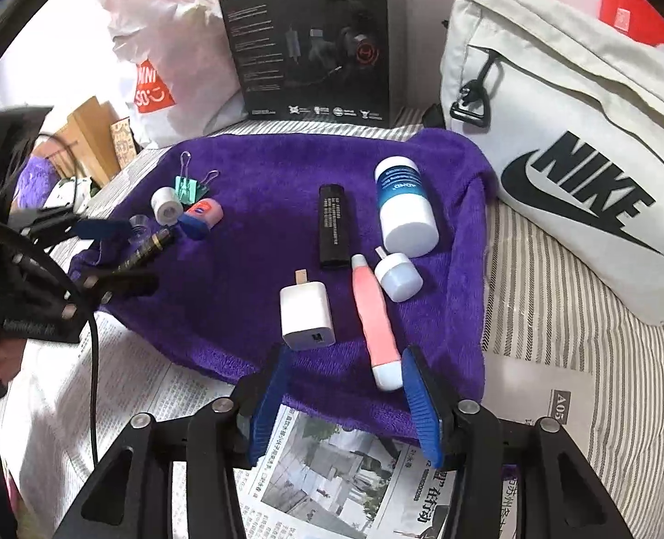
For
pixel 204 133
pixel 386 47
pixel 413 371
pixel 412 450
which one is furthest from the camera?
pixel 204 133

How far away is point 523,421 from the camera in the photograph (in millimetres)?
114

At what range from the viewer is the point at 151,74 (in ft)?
0.802

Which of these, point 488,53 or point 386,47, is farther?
point 386,47

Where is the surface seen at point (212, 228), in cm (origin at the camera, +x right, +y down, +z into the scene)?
(-10.2, -3.6, 22.6)

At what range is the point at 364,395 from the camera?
0.463 ft

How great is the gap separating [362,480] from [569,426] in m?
0.124

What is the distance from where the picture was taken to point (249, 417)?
0.070 metres

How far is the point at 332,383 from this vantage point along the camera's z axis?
0.482ft

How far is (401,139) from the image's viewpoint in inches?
11.50

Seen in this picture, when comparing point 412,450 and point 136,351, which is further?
point 136,351

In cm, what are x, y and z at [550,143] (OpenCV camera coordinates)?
(15.0, -9.0, 14.0)

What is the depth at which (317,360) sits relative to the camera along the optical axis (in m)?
0.156

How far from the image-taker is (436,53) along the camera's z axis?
0.270 meters

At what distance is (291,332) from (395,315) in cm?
6.3

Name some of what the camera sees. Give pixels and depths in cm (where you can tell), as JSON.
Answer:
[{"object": "white waist bag", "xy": [586, 162]}, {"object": "pink pen", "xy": [371, 321], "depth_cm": 15.4}, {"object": "small white capped bottle", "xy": [398, 277], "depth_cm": 15.8}, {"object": "white charger", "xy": [305, 315], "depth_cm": 14.5}, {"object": "black stick", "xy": [334, 225], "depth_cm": 20.0}]

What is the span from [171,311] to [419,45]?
1.329 feet

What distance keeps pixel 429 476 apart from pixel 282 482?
3.09 inches
